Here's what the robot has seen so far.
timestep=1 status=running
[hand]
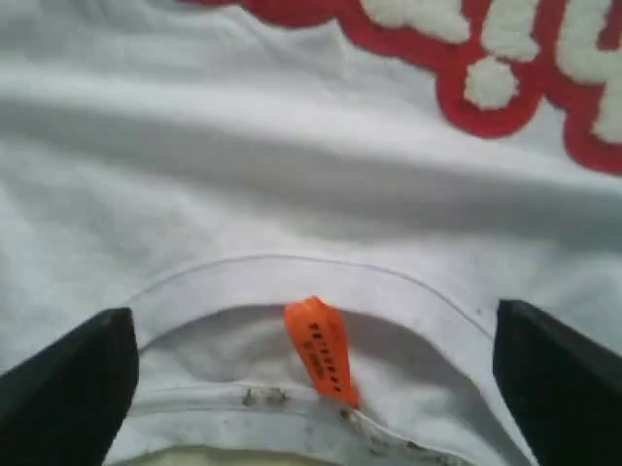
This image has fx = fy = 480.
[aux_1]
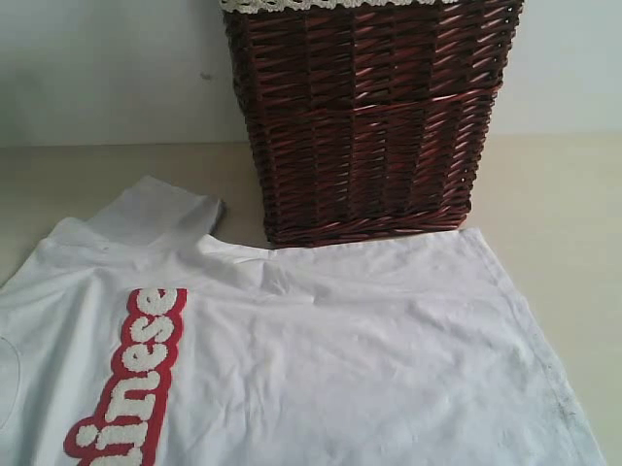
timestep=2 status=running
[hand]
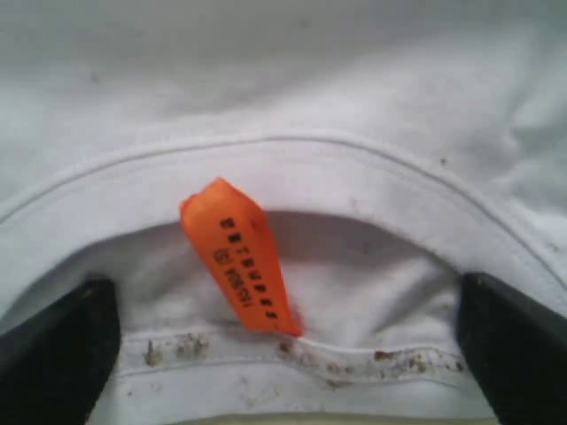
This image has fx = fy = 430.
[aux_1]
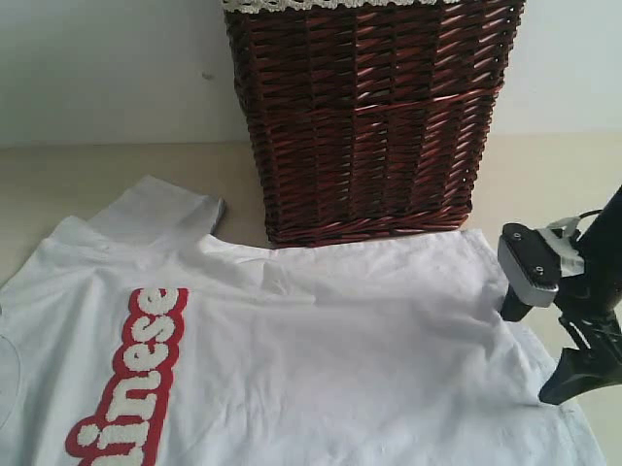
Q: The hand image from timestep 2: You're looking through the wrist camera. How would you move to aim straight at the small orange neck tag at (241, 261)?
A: 12mm to the left / 18mm up
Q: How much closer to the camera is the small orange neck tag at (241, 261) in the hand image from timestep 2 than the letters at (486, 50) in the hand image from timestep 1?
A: 74mm
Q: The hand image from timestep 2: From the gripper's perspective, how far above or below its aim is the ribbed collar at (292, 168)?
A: 39mm up
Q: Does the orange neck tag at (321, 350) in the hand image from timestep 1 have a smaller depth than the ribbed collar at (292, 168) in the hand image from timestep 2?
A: Nope
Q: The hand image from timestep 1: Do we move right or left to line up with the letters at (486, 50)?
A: Right
